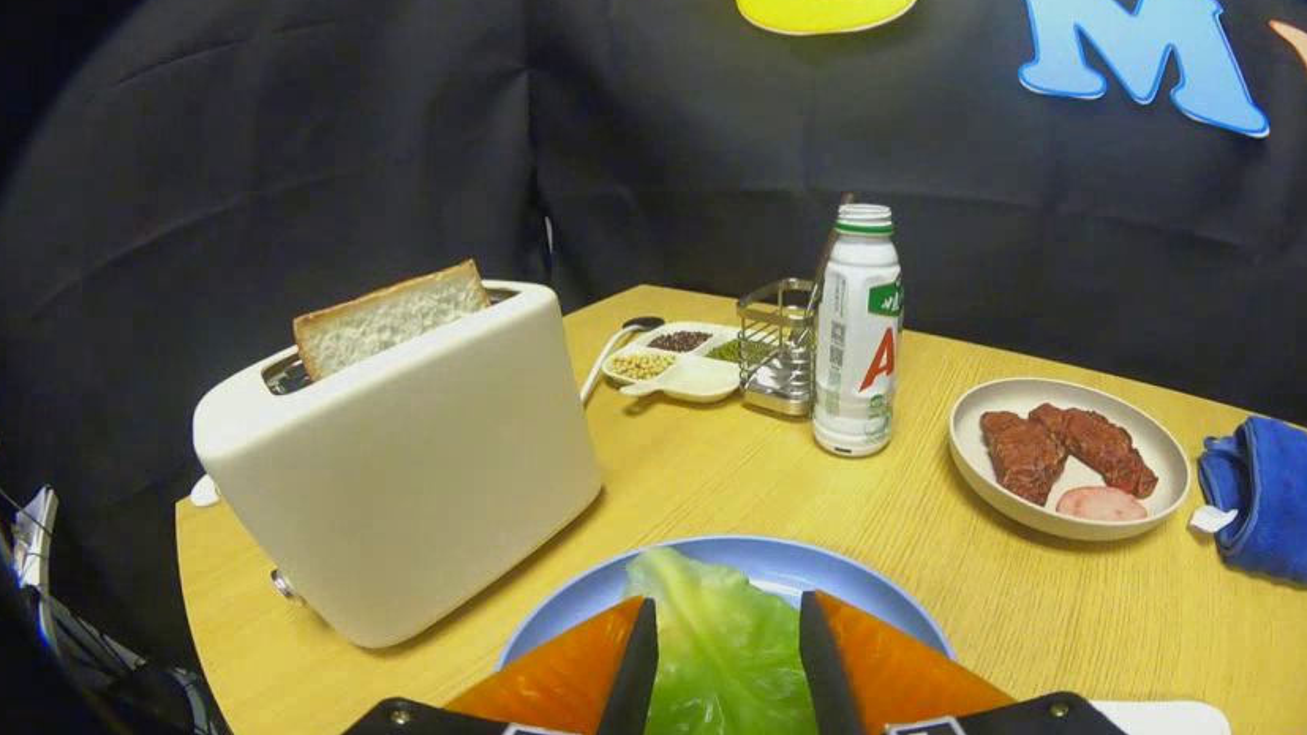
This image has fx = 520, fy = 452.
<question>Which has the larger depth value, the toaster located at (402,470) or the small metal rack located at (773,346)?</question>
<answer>The small metal rack</answer>
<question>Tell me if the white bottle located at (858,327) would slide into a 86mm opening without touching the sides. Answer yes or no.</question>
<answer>Yes</answer>
